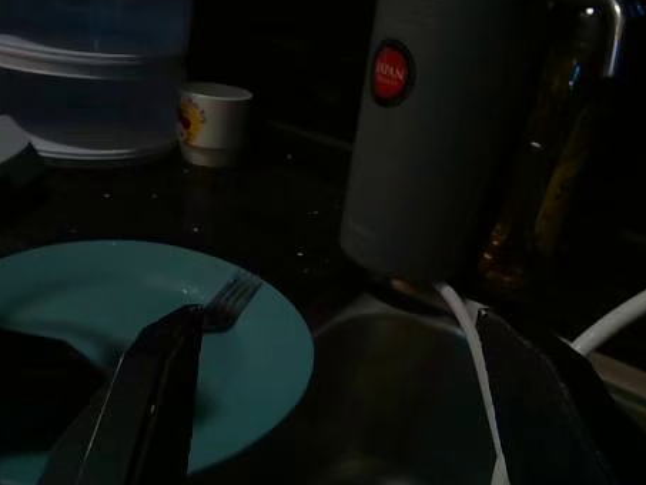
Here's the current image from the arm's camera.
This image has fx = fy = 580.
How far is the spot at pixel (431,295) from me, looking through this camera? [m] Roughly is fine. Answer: 0.48 meters
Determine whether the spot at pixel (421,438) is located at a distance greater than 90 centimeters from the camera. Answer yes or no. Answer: no
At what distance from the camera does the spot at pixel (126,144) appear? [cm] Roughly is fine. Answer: 58 centimeters
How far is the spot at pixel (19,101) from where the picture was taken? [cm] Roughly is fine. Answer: 55 centimeters
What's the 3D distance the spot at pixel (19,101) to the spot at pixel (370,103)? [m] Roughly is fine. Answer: 0.35 meters
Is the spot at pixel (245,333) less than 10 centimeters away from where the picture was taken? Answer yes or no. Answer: no
